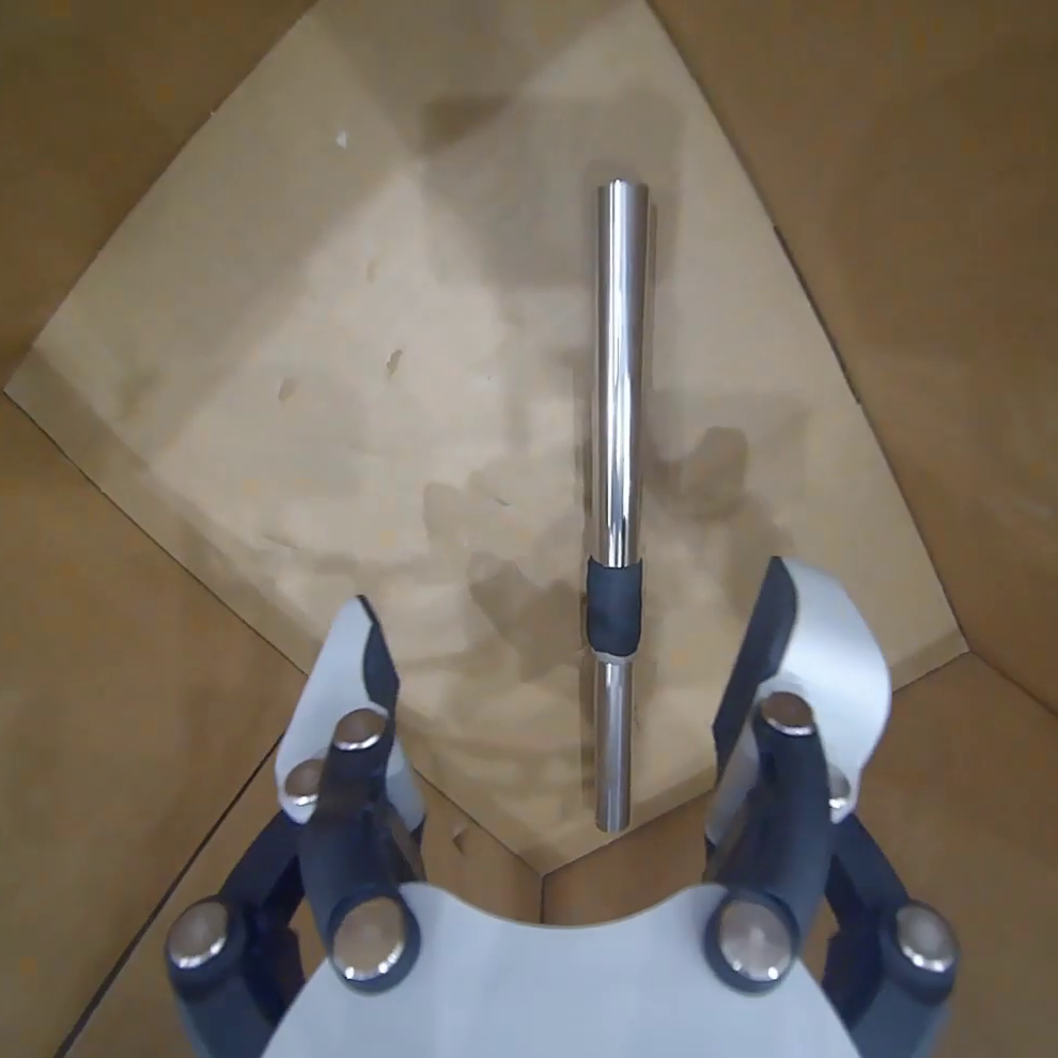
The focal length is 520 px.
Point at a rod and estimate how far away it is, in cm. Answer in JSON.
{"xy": [623, 201], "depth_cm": 12.6}
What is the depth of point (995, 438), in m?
0.108
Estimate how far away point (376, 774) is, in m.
0.079
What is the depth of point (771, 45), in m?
0.091
